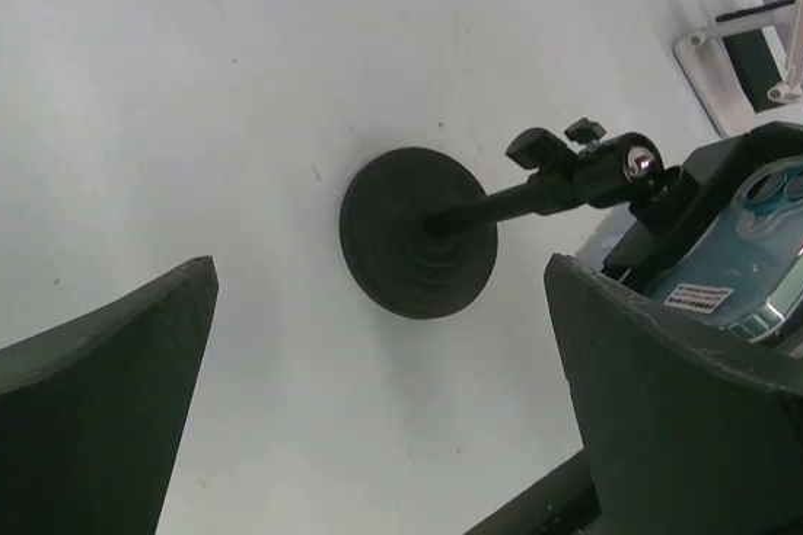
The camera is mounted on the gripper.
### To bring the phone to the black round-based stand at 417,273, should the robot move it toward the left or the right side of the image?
left

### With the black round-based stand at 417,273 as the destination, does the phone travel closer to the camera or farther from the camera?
farther

